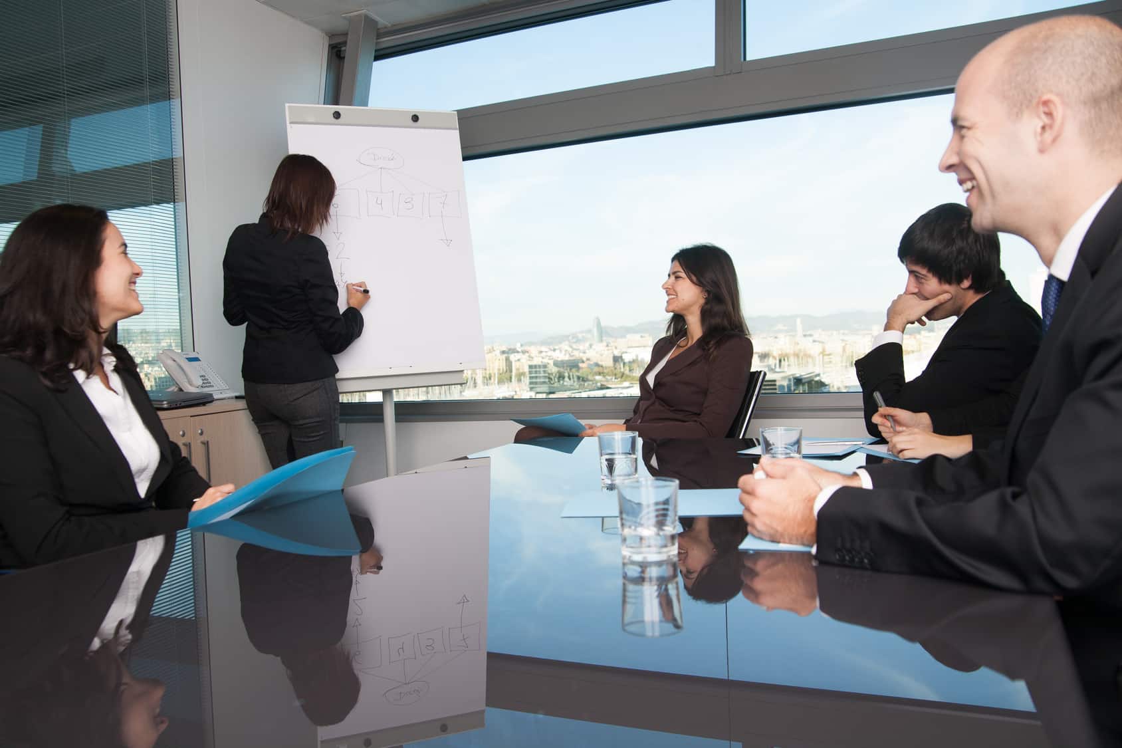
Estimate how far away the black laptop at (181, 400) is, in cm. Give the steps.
Endpoints: (149, 398), (214, 398)
Actual size ≈ 28.6 cm
Size in pixels = 214 − 149 = 65 px
Focal length ≈ 800 px
Depth = focal length × actual size ÷ size in pixels = 800 × 28.6 ÷ 65 = 352.0 cm
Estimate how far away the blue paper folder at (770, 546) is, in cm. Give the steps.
Endpoints: (741, 542), (813, 549)
Actual size ≈ 9.0 cm
Size in pixels = √((813 − 741)² + (549 − 542)²) = 72 px
Depth = focal length × actual size ÷ size in pixels = 800 × 9.0 ÷ 72 = 100.0 cm
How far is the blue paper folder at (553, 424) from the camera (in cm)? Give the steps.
Endpoints: (514, 422), (581, 422)
Actual size ≈ 22.9 cm
Size in pixels = 581 − 514 = 67 px
Depth = focal length × actual size ÷ size in pixels = 800 × 22.9 ÷ 67 = 273.4 cm
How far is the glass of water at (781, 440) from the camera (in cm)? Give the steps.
Endpoints: (760, 442), (802, 442)
Actual size ≈ 8.2 cm
Size in pixels = 802 − 760 = 42 px
Depth = focal length × actual size ÷ size in pixels = 800 × 8.2 ÷ 42 = 156.2 cm
